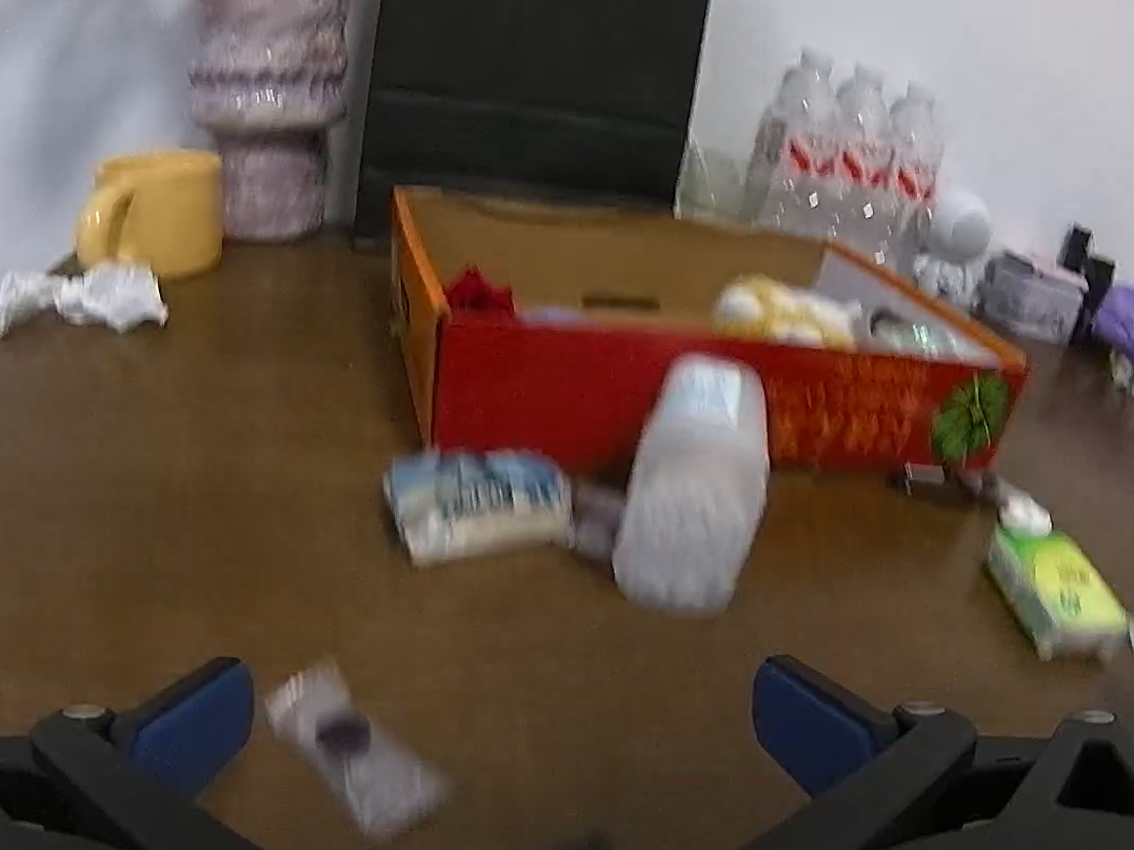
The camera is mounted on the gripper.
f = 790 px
**A crop window is centered on the yellow mug. To re-center it on the blue-white packet near x=477, y=498, which way should it slide, right or left?**
right

**Drag the yellow mug horizontally toward the nearest side edge of the frame. Which of its sides is at the back, left or right?**
right

**If depth keying removed only the more distant of the yellow mug and the green tissue pack, would the green tissue pack disappear from the picture?**
no

**If a flash went off at the camera, which object would its light reach first, the yellow mug or the green tissue pack?**
the green tissue pack

**Which way should the green tissue pack slide to reach the farther side edge of the photo, left or right?**
left

**Sweeping the green tissue pack farther from the blue-white packet near x=477, y=498: fingers go on which side of the green tissue pack, right or left, in the camera view?**
left

